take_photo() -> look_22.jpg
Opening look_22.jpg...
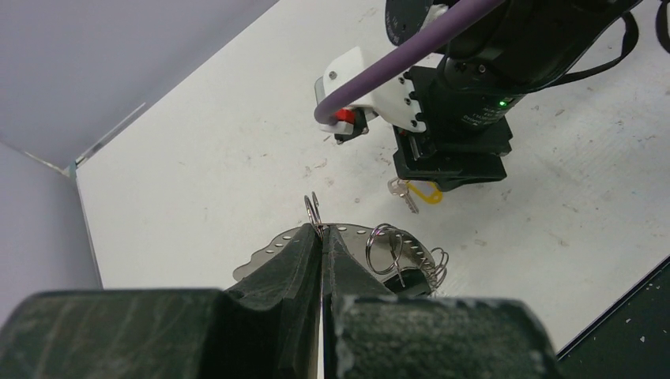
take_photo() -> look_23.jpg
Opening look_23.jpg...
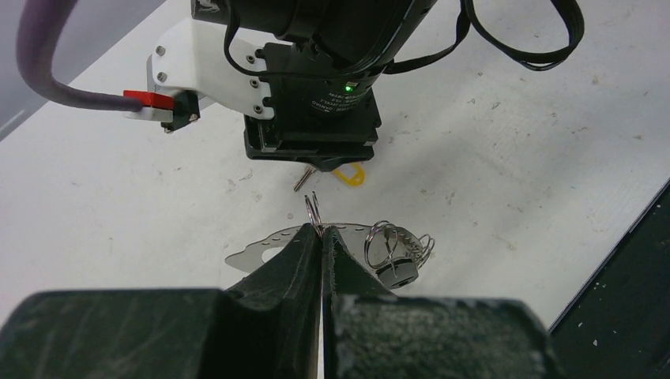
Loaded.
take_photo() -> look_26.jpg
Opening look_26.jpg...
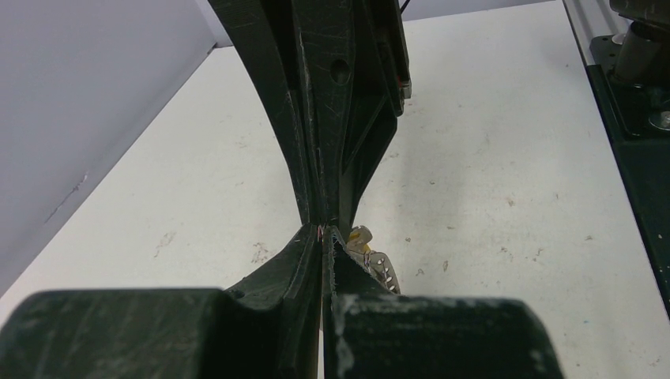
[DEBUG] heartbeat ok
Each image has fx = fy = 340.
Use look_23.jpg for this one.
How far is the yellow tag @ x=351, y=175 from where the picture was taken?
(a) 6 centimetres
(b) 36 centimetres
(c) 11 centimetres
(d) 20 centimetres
(b)

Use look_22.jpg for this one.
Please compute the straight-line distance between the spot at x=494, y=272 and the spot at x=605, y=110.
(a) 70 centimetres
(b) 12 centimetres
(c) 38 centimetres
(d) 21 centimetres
(d)

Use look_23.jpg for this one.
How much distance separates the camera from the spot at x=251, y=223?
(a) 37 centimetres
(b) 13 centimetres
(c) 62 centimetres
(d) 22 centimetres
(a)

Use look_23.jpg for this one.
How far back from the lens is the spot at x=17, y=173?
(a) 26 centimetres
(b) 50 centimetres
(b)

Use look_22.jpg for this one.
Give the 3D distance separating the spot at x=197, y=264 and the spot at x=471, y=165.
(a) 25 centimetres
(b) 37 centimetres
(b)

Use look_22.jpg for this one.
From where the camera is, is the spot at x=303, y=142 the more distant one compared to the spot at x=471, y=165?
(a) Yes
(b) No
(a)

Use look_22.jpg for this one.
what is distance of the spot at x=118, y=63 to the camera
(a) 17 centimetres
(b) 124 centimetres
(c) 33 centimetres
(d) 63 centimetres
(d)

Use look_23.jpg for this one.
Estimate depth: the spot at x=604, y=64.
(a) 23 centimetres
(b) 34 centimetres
(b)

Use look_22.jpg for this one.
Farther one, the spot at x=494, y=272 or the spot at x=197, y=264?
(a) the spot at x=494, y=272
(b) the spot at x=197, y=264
(b)

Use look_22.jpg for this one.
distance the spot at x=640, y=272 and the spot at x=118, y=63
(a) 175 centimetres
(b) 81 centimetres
(b)

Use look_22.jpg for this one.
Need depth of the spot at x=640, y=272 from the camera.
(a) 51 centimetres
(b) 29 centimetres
(b)

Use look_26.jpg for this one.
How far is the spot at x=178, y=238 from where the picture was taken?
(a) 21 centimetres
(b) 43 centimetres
(b)

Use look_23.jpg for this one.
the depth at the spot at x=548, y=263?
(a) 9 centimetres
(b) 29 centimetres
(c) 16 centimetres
(b)

